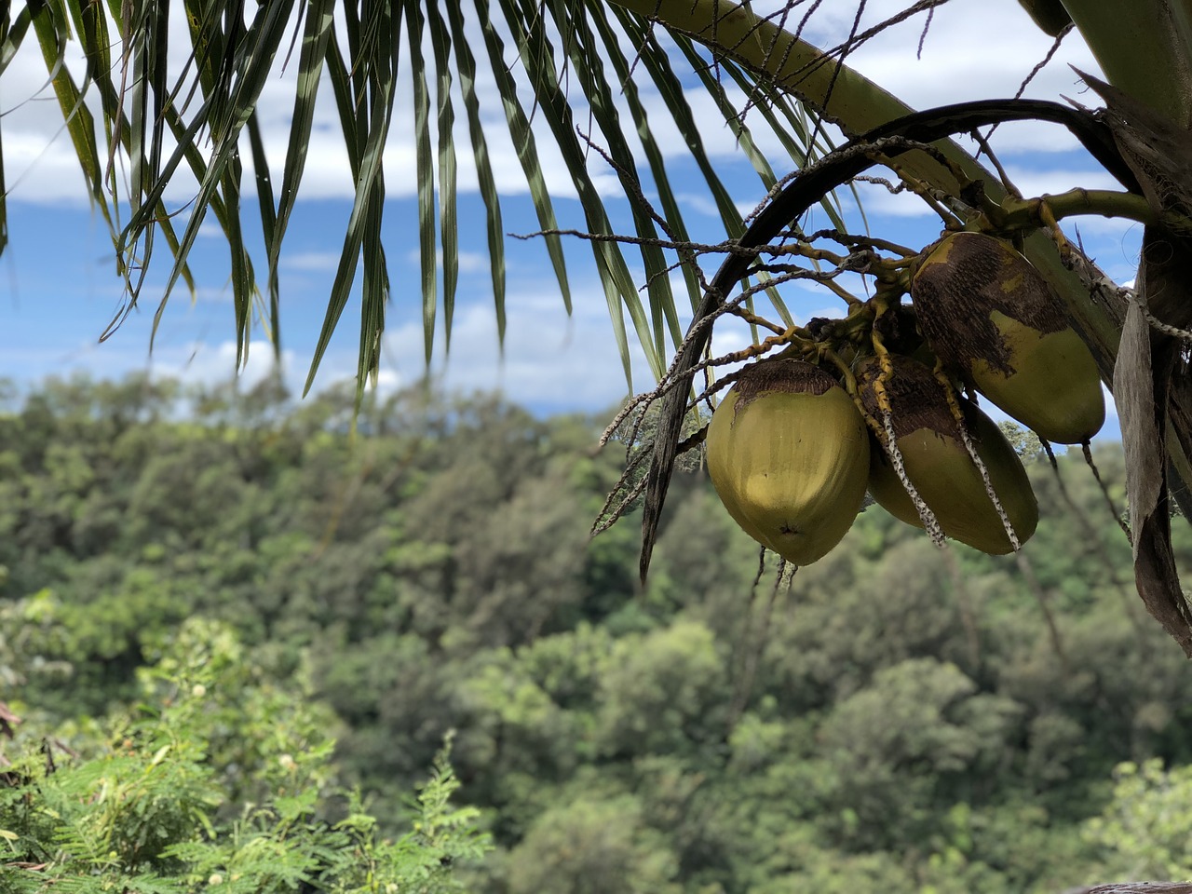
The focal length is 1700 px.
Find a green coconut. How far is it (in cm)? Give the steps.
Pixel: (788, 456)
Edges: (771, 361), (807, 564)
Apparent size = √((807 − 771)² + (564 − 361)²) = 206 px
True size ≈ 22.7 cm
Depth = focal length × true size ÷ apparent size = 1700 × 22.7 ÷ 206 = 187.3 cm
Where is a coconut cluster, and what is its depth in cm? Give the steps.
Pixel: (911, 412)
Edges: (724, 505), (1076, 332)
Apparent size = √((1076 − 724)² + (505 − 332)²) = 392 px
True size ≈ 43.0 cm
Depth = focal length × true size ÷ apparent size = 1700 × 43.0 ÷ 392 = 186.5 cm
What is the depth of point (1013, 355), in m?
1.808
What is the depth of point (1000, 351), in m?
1.813
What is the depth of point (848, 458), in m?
1.870
